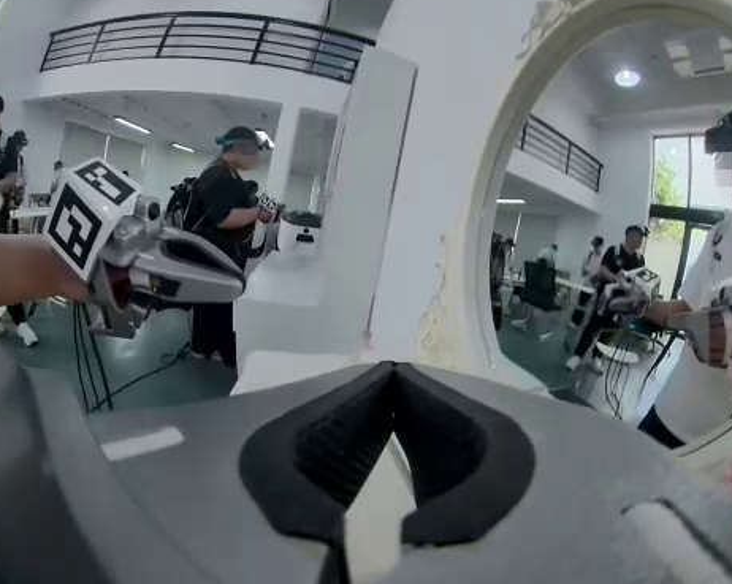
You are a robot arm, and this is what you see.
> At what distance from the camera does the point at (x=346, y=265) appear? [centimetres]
Roughly 102.1 cm.
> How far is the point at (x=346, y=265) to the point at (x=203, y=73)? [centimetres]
They're about 350.4 cm apart.
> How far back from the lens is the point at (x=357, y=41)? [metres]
It's 2.306 m away.
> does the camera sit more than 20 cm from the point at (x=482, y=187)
yep
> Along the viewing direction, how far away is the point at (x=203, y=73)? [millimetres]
It's 2039 mm away.
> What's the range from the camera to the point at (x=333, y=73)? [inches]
It's roughly 97.6 in from the lens.
